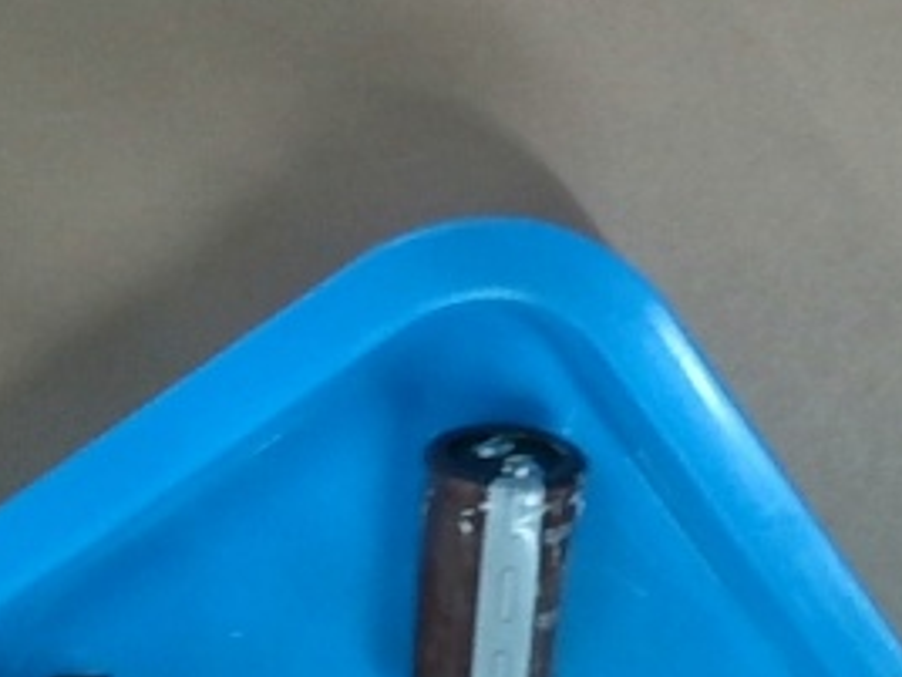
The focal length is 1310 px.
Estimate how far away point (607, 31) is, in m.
0.235
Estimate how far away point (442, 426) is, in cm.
24.9
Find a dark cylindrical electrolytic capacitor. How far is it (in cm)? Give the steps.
Location: (499, 506)
Endpoints: (421, 603), (556, 612)
Span in the image = sqrt((556 - 421)**2 + (612 - 603)**2) = 135 px
True span ~ 2.4 cm
Distance from the camera = focal length * true span / span in the image = 1310 * 2.4 / 135 = 23.3 cm
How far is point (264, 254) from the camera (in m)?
0.239
